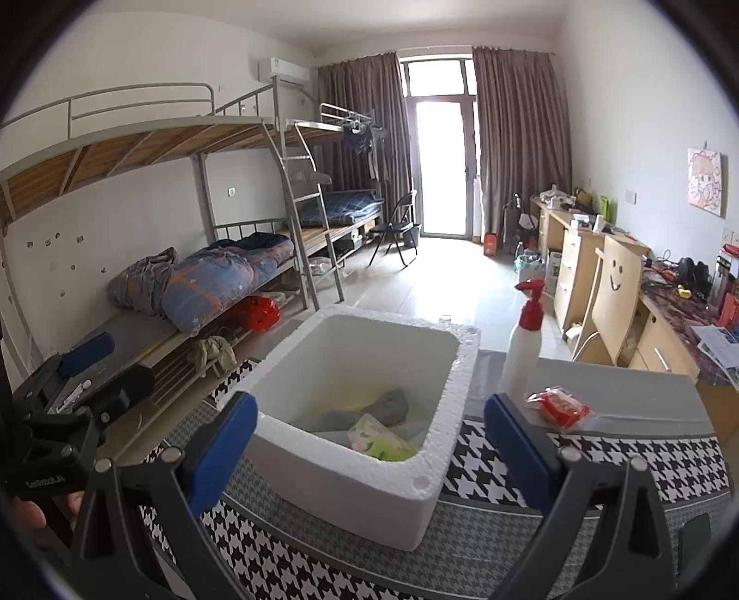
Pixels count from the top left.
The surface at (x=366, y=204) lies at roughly 322 centimetres from the camera.
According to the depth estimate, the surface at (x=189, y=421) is 36 centimetres from the camera.
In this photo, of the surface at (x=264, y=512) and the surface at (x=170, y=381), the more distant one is the surface at (x=170, y=381).
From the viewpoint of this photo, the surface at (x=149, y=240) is 167 centimetres away.
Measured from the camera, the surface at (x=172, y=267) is 121 centimetres away.
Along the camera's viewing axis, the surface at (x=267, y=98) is 232 centimetres out.
